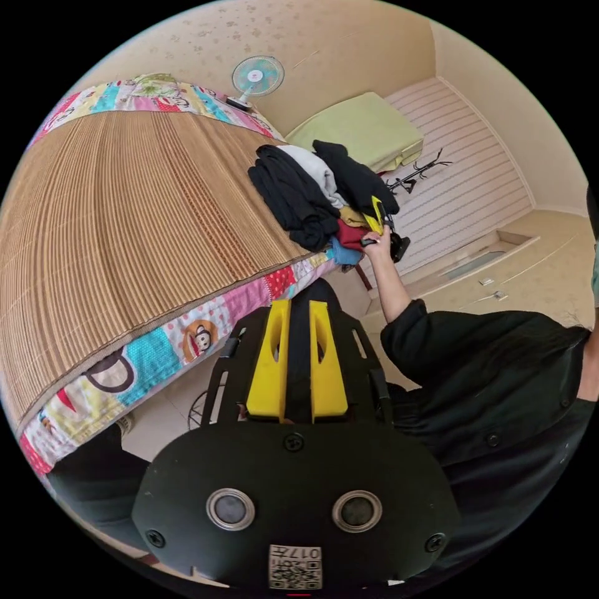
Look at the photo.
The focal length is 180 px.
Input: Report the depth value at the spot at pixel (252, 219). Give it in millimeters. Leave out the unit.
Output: 483
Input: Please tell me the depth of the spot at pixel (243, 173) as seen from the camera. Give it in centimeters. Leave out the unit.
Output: 52.5
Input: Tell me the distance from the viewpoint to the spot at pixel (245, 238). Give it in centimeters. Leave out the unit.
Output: 43.7
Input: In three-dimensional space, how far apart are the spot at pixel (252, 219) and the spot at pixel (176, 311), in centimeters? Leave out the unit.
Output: 35.6
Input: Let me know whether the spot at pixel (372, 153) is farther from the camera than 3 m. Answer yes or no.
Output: no
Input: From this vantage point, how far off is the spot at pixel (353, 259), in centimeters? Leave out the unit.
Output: 78.0
